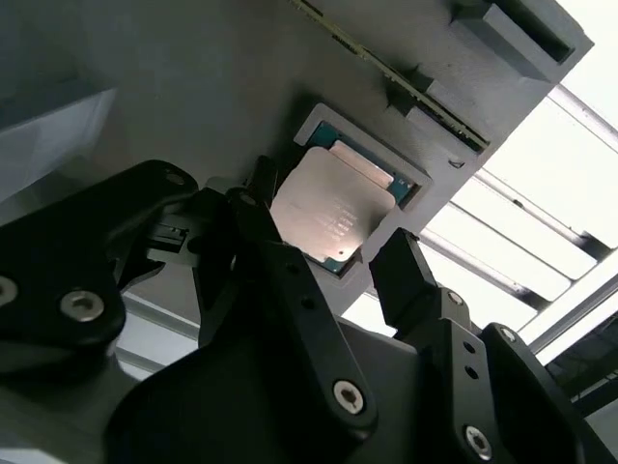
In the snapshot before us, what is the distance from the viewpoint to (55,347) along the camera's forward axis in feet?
0.178

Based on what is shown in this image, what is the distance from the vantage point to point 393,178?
152 mm

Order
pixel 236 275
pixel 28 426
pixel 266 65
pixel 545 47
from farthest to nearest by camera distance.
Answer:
pixel 266 65 → pixel 545 47 → pixel 236 275 → pixel 28 426

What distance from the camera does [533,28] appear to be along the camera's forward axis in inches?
4.64

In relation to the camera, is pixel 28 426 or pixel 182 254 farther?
pixel 182 254

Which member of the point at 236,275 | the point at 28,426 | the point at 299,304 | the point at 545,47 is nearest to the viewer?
the point at 28,426

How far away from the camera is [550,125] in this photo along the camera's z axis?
16.1 cm

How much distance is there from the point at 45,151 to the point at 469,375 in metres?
0.140

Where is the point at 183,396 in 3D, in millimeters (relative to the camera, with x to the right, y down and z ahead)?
(-19, 26, 59)

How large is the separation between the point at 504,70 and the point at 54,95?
0.523 feet

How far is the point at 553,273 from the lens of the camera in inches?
7.82

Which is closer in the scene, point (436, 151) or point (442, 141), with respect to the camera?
point (442, 141)

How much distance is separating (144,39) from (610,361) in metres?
1.717

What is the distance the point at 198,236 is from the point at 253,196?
22 mm

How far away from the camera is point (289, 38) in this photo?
0.452ft

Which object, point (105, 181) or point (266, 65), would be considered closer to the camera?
point (105, 181)

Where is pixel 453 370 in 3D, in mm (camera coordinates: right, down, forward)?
(30, 29, 79)

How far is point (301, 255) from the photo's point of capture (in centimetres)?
9.4

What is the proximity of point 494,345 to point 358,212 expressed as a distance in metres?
0.071

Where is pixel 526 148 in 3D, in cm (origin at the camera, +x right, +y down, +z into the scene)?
(9.6, -3.6, 16.5)

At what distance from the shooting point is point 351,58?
0.141 metres

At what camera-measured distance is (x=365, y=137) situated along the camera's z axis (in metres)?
0.145

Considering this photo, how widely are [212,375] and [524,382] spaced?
7.7cm
